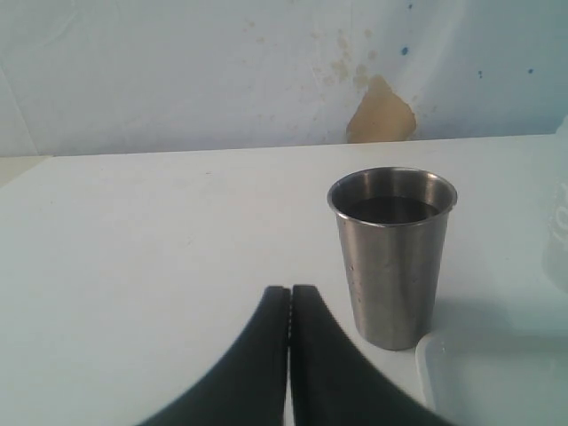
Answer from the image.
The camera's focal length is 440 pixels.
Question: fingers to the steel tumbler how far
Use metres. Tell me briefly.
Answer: Measured at the fingertips, my distance to the steel tumbler is 0.188 m.

